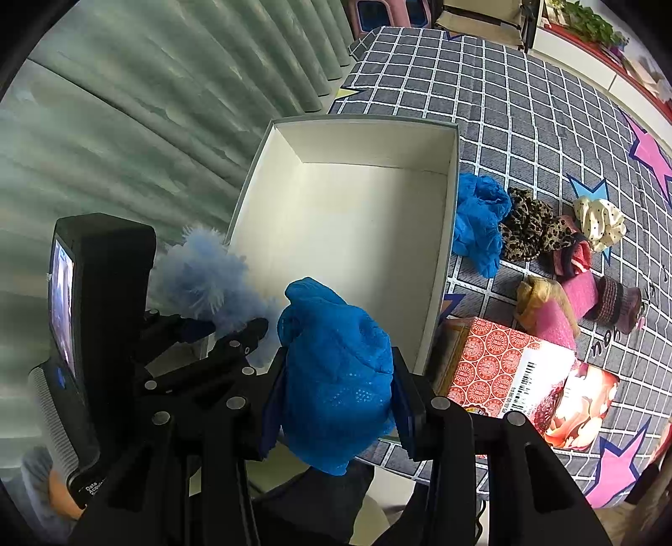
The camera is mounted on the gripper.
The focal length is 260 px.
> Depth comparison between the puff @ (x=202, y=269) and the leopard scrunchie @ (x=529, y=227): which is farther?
the leopard scrunchie
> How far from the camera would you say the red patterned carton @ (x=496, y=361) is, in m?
0.117 meters
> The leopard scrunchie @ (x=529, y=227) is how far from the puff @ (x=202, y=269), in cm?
29.8 centimeters
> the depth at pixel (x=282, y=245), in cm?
32.7 centimeters
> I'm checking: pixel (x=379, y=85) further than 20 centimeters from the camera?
yep
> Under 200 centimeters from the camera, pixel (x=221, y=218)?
yep
